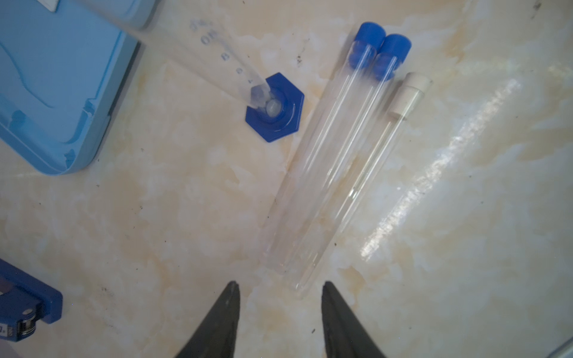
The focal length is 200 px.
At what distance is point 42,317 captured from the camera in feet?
0.672

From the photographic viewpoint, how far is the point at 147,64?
0.160 meters

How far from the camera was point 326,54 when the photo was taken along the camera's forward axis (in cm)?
13.3

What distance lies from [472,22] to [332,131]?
0.095 metres

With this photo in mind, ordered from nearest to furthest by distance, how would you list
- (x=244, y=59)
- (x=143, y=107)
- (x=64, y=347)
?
(x=244, y=59) < (x=143, y=107) < (x=64, y=347)

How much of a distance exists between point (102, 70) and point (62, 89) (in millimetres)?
47

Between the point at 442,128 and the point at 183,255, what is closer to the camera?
the point at 442,128

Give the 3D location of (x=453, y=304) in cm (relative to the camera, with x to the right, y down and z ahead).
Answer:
(11.7, 7.9, 13.4)

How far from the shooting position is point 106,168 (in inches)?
7.12

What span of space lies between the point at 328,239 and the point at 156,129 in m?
0.160

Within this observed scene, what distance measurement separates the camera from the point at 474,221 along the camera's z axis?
0.412 feet

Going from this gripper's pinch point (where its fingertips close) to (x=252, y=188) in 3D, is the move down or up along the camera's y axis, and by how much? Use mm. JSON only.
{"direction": "up", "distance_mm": 44}

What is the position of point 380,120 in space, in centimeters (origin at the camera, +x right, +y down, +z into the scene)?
(6.7, -3.5, 13.0)

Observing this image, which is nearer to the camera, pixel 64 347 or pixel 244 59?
pixel 244 59

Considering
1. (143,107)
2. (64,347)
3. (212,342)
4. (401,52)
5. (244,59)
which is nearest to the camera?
(212,342)

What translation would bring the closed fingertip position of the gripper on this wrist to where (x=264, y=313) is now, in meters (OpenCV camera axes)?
(-0.011, 0.053, 0.070)

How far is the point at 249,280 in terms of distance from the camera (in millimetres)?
163

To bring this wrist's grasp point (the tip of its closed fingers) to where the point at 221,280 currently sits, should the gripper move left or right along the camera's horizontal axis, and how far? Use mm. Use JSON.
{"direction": "left", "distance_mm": 47}

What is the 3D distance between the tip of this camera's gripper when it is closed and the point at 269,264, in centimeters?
6.6

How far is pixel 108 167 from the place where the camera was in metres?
0.180

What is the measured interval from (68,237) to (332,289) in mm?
260

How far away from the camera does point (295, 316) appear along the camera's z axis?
159 mm

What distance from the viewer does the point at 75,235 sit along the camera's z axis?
19.9 centimetres

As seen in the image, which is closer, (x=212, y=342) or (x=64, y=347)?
(x=212, y=342)

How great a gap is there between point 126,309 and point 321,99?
253 millimetres

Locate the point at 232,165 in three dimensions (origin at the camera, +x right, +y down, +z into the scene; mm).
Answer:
(-36, -9, 155)

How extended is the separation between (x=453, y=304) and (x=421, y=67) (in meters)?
0.146
